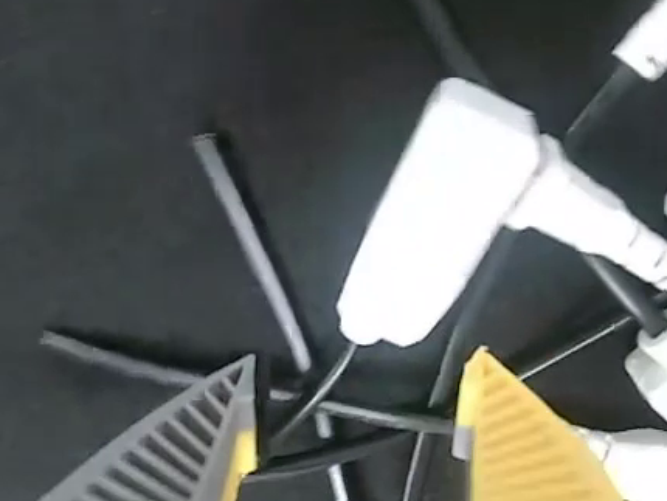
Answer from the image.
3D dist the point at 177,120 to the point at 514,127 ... 7.4cm
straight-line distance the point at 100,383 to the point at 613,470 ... 13.1cm
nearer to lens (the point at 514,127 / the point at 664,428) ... the point at 514,127
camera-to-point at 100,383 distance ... 17.9cm
